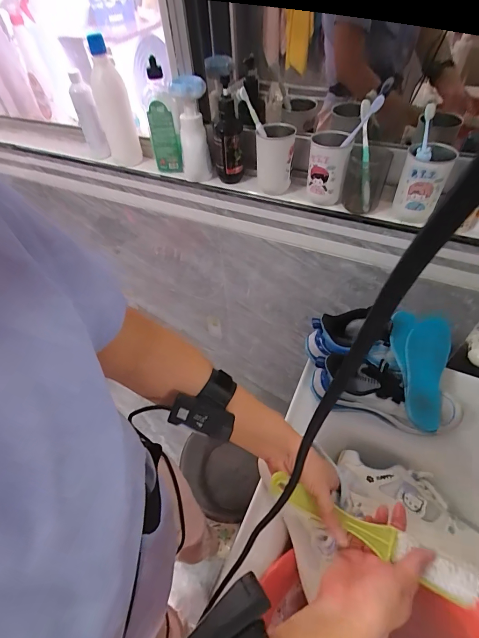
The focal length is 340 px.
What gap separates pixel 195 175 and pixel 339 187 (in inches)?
13.18

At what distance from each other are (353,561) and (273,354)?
851 millimetres

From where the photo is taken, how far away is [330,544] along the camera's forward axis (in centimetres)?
39.3

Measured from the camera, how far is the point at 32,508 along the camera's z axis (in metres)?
0.210

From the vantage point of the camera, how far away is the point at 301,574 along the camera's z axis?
0.457 metres

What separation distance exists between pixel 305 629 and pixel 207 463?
113.0 cm

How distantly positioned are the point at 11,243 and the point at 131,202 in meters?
0.783

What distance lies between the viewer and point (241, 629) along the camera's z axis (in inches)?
10.27

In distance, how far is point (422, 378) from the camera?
549 mm

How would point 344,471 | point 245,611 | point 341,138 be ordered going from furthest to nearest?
1. point 341,138
2. point 344,471
3. point 245,611

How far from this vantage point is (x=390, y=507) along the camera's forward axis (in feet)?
1.312

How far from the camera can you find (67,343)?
0.242 meters

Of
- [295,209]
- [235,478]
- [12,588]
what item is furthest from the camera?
[235,478]

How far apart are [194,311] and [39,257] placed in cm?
97.7

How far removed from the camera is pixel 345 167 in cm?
62.0

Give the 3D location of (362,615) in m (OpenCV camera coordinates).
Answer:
(0.106, 0.257, 0.291)

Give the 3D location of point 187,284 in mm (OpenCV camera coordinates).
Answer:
(-169, -114, 1101)

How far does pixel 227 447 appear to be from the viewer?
134.1 centimetres

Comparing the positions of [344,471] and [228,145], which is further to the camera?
[228,145]

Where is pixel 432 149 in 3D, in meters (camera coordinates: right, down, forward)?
(0.332, -0.292, 0.579)

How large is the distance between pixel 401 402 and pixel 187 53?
736mm

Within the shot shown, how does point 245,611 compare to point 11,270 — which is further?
point 245,611

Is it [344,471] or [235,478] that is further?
[235,478]
